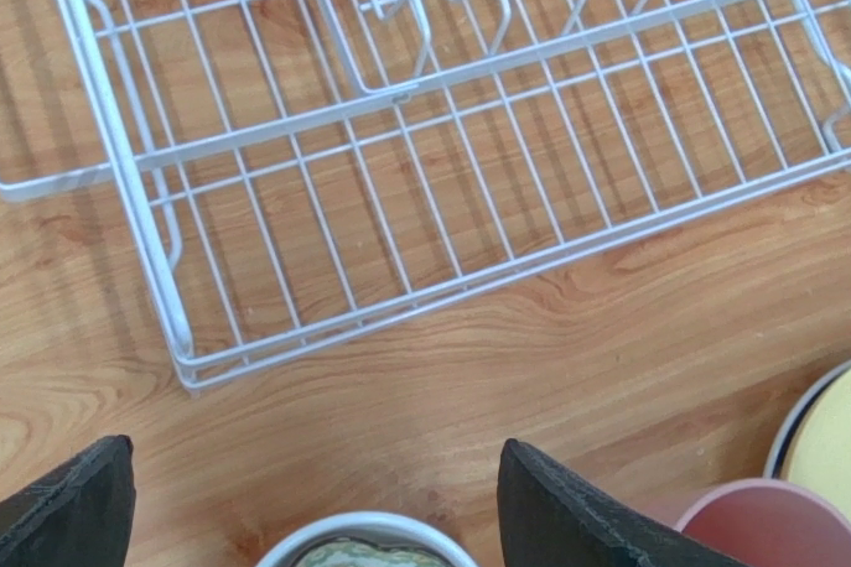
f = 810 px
Does the pink tumbler sit on the left-hand side of the gripper in this picture? Return a boolean.
false
To grab the small white patterned bowl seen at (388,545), do I steer left or right?
Right.
Would the gripper still be short of the rack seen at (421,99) after advancing 0.47 m in the direction it points? Return a boolean.
false
How far must I push the gripper forward so the fingertips line up with the small white patterned bowl, in m?
That'd be 0.084 m.
How far left or right of the fingertips is the rack, in m?
That's 0.052 m right.
